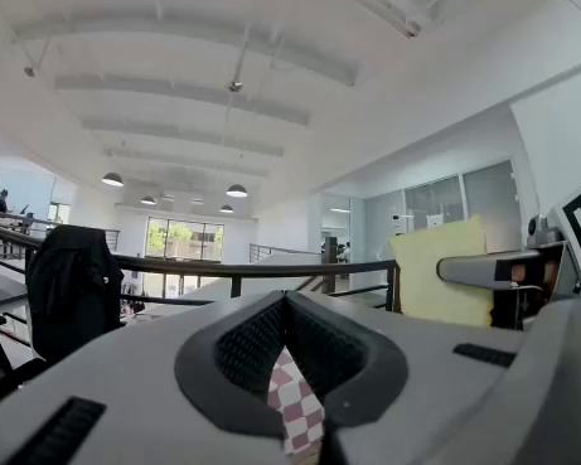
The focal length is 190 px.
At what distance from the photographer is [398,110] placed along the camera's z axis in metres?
1.721

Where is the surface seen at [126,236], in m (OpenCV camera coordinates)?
(-5.338, 0.309, 5.091)

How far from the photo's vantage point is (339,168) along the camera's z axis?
8.839 ft

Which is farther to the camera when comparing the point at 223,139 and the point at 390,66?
the point at 223,139

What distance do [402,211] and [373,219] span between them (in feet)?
2.461

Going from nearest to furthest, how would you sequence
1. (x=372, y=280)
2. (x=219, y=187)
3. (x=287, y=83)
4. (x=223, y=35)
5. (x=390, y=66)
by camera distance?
(x=223, y=35) → (x=390, y=66) → (x=287, y=83) → (x=372, y=280) → (x=219, y=187)

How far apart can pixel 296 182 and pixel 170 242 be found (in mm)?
4496

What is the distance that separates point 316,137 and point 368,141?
1.336 m

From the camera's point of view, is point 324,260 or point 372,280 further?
point 372,280

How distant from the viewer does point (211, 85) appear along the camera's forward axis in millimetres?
2363

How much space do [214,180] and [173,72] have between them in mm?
3620

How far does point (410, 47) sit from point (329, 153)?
1916mm

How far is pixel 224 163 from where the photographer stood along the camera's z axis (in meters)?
4.809

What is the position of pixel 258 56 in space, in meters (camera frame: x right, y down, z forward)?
(-0.408, -2.312, 1.840)

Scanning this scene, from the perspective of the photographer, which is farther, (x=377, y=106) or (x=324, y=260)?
(x=324, y=260)

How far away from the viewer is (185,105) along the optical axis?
2.706 metres

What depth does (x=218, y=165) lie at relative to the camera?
4.772 metres

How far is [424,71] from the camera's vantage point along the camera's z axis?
4.440ft

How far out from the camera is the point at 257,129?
3.539 m

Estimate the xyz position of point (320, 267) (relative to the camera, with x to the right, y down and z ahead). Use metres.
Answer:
(0.200, 0.237, 1.267)

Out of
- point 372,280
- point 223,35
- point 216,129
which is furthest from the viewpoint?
point 372,280

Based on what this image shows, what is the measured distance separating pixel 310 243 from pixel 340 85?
9.436 ft

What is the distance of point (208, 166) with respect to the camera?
467.2cm
